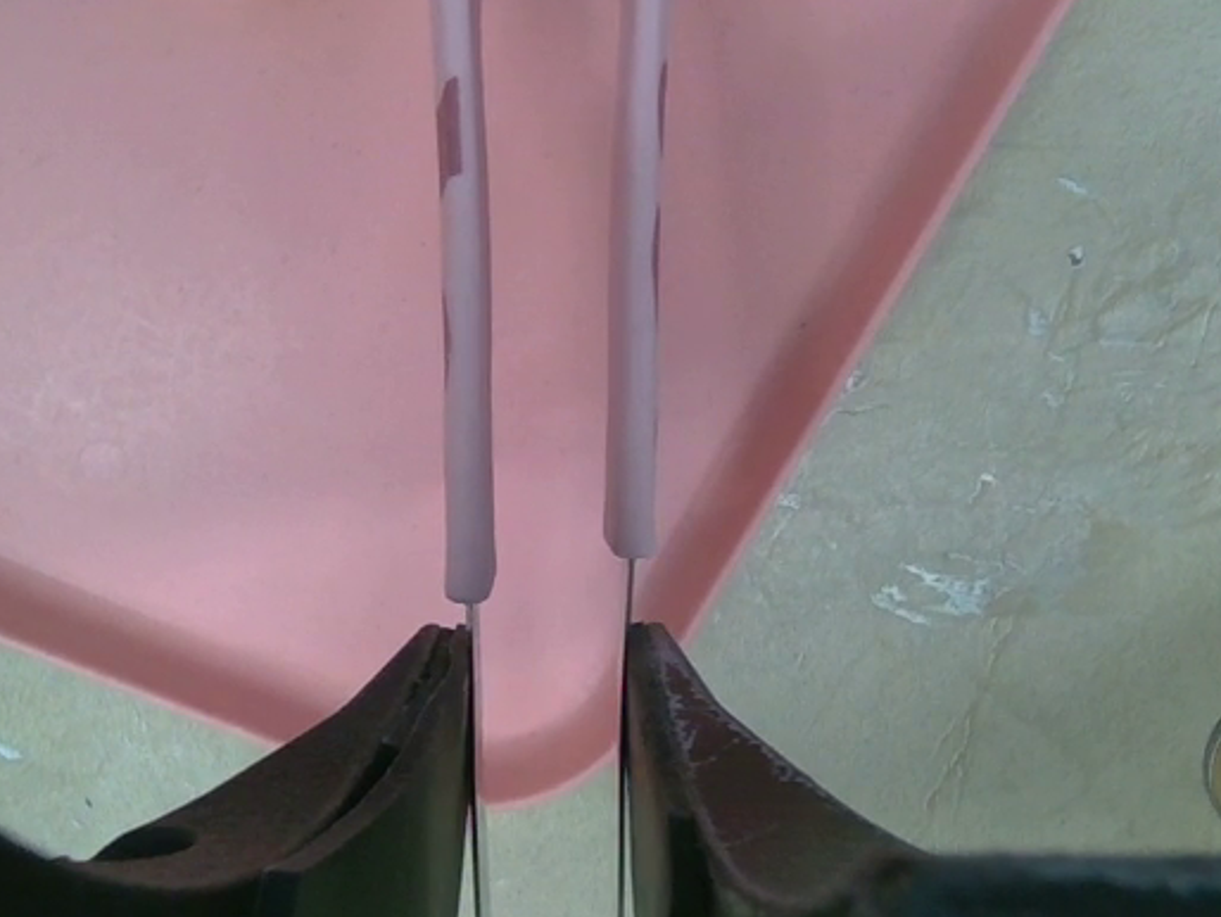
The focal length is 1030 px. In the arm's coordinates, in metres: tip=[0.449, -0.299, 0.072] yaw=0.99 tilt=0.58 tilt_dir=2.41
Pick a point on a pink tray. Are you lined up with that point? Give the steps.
Pink tray: pixel (13, 331)
Where the gripper would land: (536, 537)
Gap right in the image ≈ -0.090 m
Gap up in the image ≈ 0.040 m
Image right, in the arm's axes = (cos(yaw), sin(yaw)) = (cos(0.99), sin(0.99)) = (0.549, 0.836)
Image up, in the arm's axes = (-sin(yaw), cos(yaw)) = (-0.836, 0.549)
Move = gap right × image right + gap up × image up = -0.090 × (0.549, 0.836) + 0.040 × (-0.836, 0.549) = (-0.083, -0.053) m
New position = tip + move = (0.449, -0.299) + (-0.083, -0.053) = (0.366, -0.352) m
Length of the move = √((-0.083)² + (-0.053)²) = 0.098 m
Lined up (within 0.02 m)? 0.098 ≥ 0.02, so no
